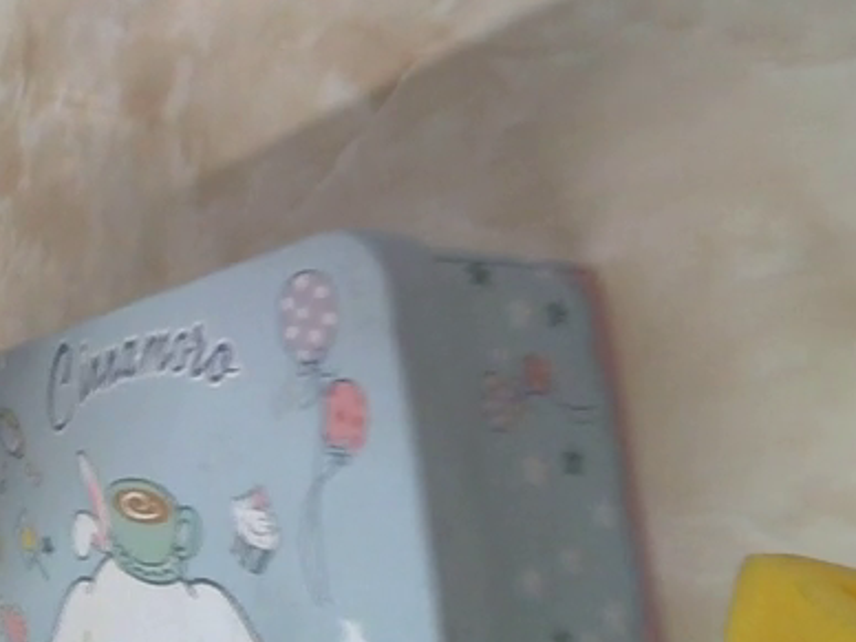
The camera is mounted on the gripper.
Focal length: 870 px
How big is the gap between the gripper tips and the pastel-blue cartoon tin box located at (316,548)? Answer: about 0.062 m
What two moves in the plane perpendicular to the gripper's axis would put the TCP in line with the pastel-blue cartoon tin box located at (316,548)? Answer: 0.001 m right, 0.039 m down
